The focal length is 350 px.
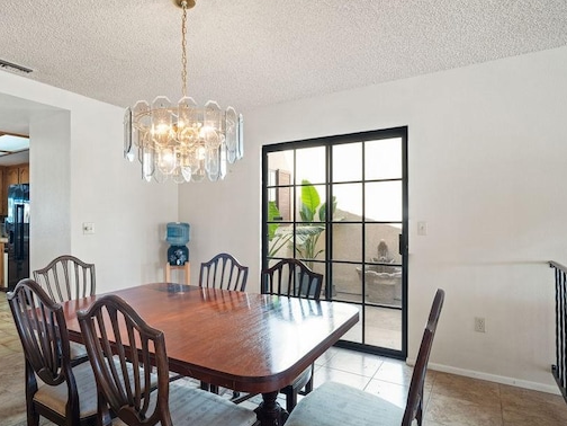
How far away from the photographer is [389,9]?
221 centimetres

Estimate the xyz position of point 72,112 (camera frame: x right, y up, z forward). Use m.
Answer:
(-2.12, 1.01, 3.41)

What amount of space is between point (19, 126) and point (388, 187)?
163 inches

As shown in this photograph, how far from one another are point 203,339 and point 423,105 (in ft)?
9.02

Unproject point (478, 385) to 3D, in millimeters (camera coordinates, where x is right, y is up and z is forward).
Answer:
(1480, -1322, 2794)

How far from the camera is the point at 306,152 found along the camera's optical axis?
3832mm

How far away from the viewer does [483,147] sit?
2.98 meters

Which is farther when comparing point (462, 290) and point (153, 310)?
point (462, 290)

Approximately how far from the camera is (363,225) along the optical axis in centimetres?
349

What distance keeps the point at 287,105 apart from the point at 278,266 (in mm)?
1963

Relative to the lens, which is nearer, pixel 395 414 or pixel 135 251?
pixel 395 414

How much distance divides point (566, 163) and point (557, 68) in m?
0.71

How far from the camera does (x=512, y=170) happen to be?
2.88 metres

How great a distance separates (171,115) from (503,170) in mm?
2537

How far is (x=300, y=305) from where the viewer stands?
2.17 m

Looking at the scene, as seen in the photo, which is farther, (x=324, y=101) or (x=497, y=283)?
(x=324, y=101)

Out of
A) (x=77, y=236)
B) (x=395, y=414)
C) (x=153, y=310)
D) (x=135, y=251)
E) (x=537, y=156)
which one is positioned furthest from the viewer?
(x=135, y=251)

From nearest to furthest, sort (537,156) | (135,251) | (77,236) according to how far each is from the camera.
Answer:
(537,156) → (77,236) → (135,251)

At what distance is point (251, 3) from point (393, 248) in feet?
7.72

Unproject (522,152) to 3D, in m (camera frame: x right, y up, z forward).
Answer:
(1.81, 0.46, 2.85)

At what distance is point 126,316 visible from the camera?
1147 mm

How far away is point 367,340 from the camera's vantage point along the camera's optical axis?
3465mm

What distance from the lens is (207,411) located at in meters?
1.43
